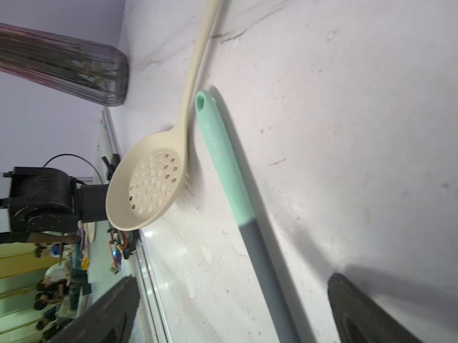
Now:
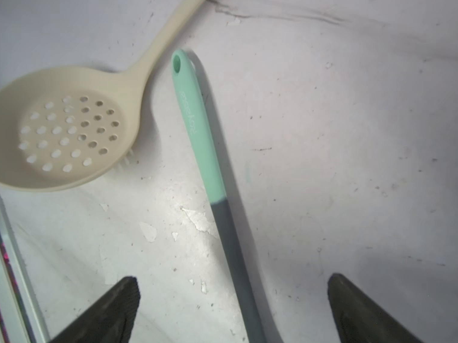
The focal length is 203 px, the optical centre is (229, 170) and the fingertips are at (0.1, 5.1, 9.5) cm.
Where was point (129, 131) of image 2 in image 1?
[181, 171]
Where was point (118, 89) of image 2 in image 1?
[174, 140]
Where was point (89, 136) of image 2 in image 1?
[161, 182]
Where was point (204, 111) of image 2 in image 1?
[224, 138]
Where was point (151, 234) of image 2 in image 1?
[209, 256]
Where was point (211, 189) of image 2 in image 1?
[236, 213]
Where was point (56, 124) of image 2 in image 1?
[145, 179]
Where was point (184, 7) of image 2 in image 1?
[198, 54]
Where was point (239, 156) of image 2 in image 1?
[258, 174]
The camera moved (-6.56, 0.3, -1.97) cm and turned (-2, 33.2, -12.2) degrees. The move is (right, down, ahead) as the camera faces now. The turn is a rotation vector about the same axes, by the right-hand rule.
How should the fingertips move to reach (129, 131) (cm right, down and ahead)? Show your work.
Match in image 1: (181, 171)
Lens distortion: small
Without the rotation = (181, 171) rotated by (2, -33.2, 12.2) degrees = (19, 132)
Shift in x = 19 - 129 = -110 px
Pixels from centre = 19 - 229 = -210 px
Depth = (focal length * move right - pixels from centre * move ahead) / shift = (203 * (-6.56) - (-210) * (-1.97)) / (-110) = (-1331.68 - 413.7) / (-110) = -1745.38 / (-110) = 15.9 cm
Right of the camera = (x - centre x) * depth / focal length = (129 - 229) * 15.9 / 203 = -7.8 cm
Down from the camera = (y - centre y) * depth / focal length = (131 - 170) * 15.9 / 203 = -3.1 cm
Offset = (right, down, depth) - fingertips = (-7.8, -3.1, 15.9) - (0.1, 5.1, 9.5) = (-7.9, -8.2, 6.4) cm
Between the fingers? no
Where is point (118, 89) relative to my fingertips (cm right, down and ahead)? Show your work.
Match in image 1: (174, 140)
Lens distortion: small
Without the rotation = (174, 140) rotated by (2, -33.2, 12.2) degrees = (15, 85)
Shift in x = 15 - 118 = -103 px
Pixels from centre = 15 - 229 = -214 px
Depth = (focal length * move right - pixels from centre * move ahead) / shift = (203 * (-6.56) - (-214) * (-1.97)) / (-103) = (-1331.68 - 421.58) / (-103) = -1753.26 / (-103) = 17.0 cm
Right of the camera: about -9.4 cm
Down from the camera: about -6.4 cm
Offset = (right, down, depth) - fingertips = (-9.4, -6.4, 17.0) - (0.1, 5.1, 9.5) = (-9.5, -11.5, 7.5) cm
Between the fingers? no
